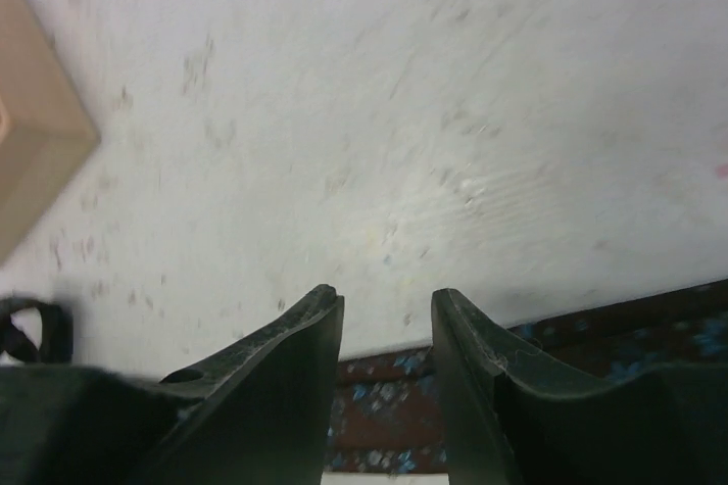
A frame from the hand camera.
Distance from the jaw tips to the wooden tray @ (30, 130) along the approach axis (inches)? Reply in plain English.
Answer:
5.7 in in the pointing direction.
Test item: indicate whether the wooden tray @ (30, 130) is located left or right of the gripper. Reply in plain English.
Answer:
Left, no doubt.
